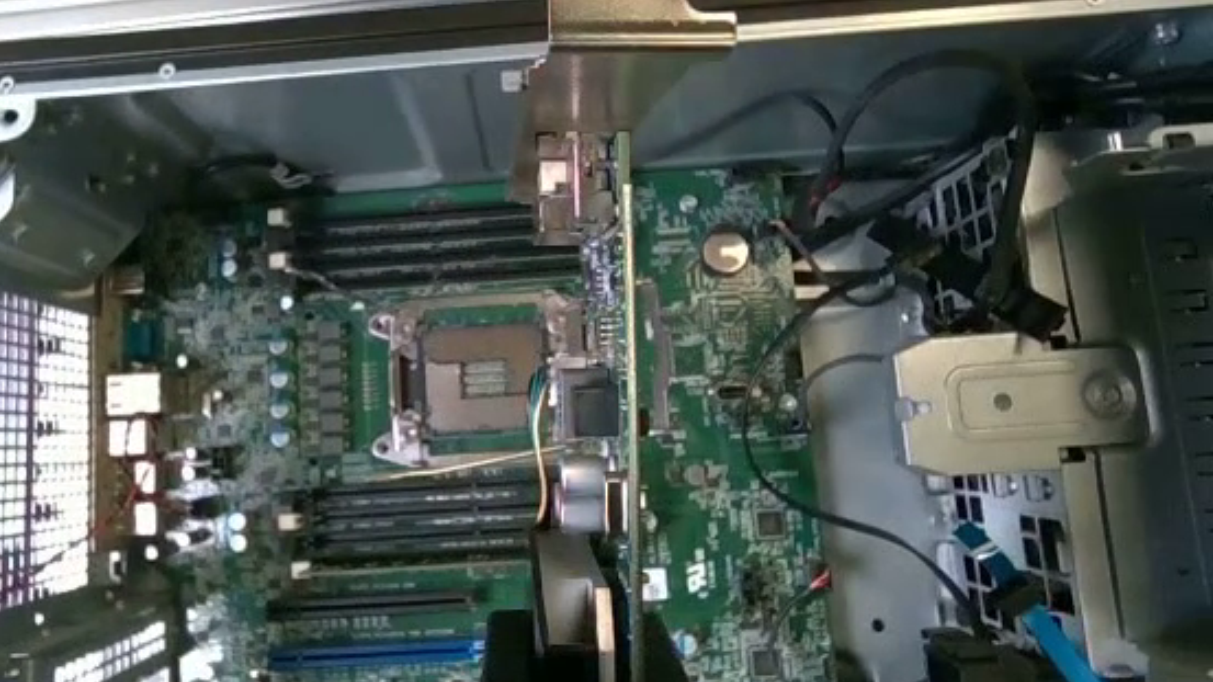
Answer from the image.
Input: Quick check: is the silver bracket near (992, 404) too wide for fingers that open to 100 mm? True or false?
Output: False.
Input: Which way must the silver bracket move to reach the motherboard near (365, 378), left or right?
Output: Left.
